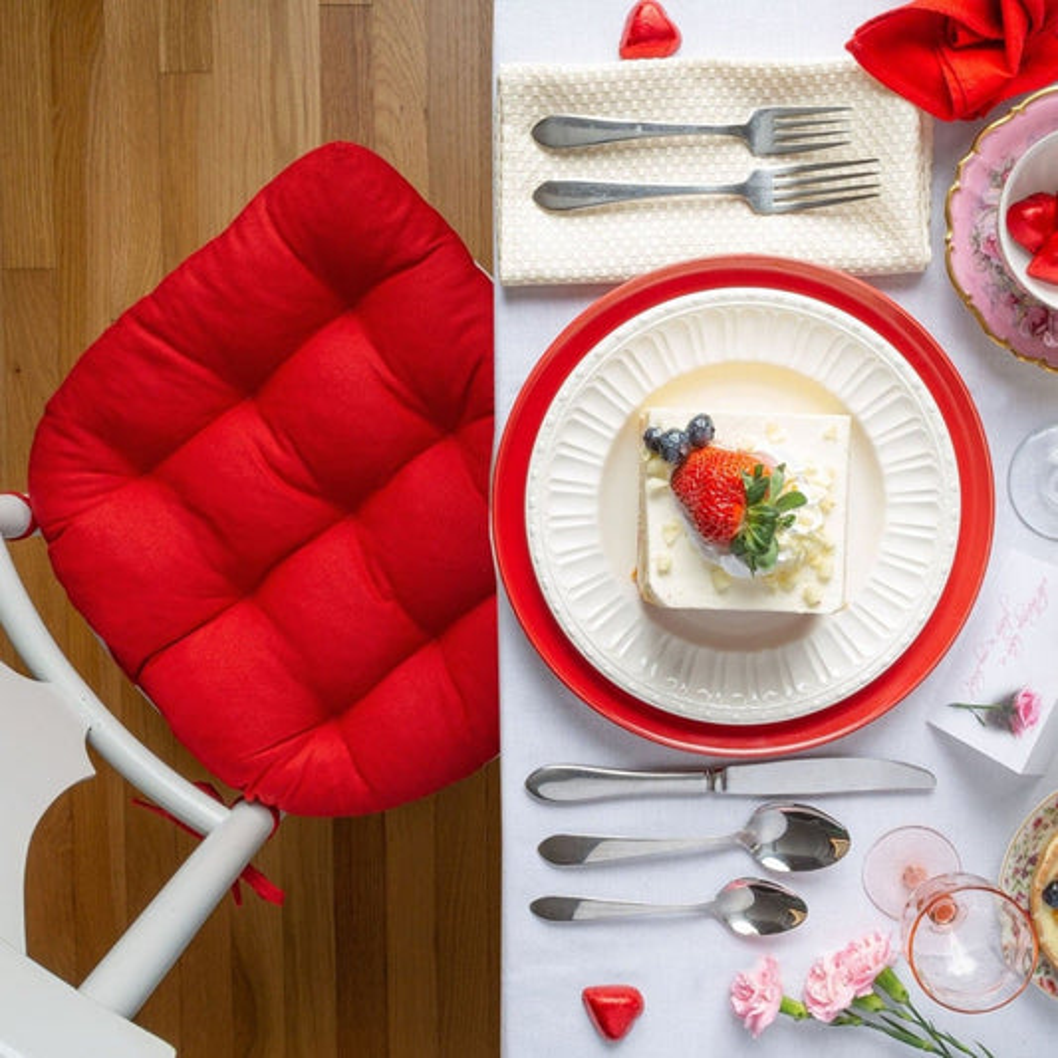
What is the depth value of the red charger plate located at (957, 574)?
1.041m.
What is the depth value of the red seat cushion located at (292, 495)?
1.268m.
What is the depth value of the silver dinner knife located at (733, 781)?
1.057m.
